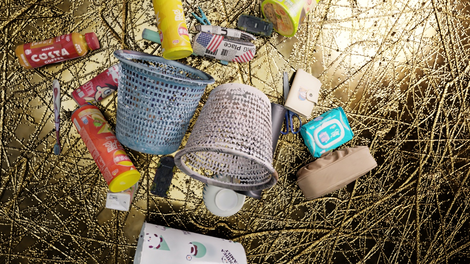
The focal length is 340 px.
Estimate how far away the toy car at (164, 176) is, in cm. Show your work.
Edges: (169, 156), (157, 196)
Actual size parallel to the image plane ≈ 10.9 cm
Size in pixels = √((169 - 157)² + (196 - 156)²) = 42 px
Depth = focal length · actual size / size in pixels = 340 · 10.9 / 42 = 88.2 cm
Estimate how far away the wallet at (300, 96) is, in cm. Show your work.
Edges: (311, 74), (295, 113)
Actual size parallel to the image plane ≈ 11.0 cm
Size in pixels = √((311 - 295)² + (113 - 74)²) = 42 px
Depth = focal length · actual size / size in pixels = 340 · 11.0 / 42 = 89.0 cm
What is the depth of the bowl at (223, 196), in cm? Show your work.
Edges: (213, 175), (241, 208)
Actual size parallel to the image plane ≈ 11.3 cm
Size in pixels = √((241 - 213)² + (208 - 175)²) = 43 px
Depth = focal length · actual size / size in pixels = 340 · 11.3 / 43 = 89.3 cm
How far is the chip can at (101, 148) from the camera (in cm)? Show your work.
Edges: (83, 106), (128, 188)
Actual size parallel to the image plane ≈ 21.6 cm
Size in pixels = √((128 - 83)² + (188 - 106)²) = 94 px
Depth = focal length · actual size / size in pixels = 340 · 21.6 / 94 = 78.1 cm
